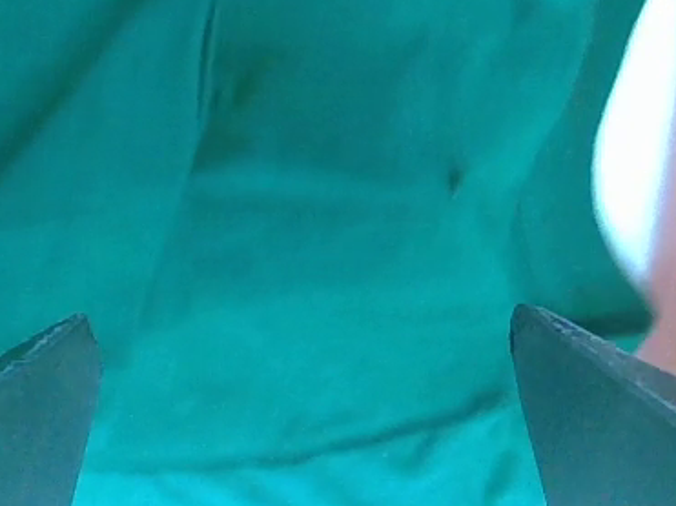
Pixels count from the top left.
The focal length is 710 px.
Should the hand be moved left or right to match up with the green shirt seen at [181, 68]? left
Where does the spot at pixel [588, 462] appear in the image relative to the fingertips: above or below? below
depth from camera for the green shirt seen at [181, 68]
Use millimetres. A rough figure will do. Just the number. 188
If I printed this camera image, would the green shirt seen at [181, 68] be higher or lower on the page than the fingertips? higher
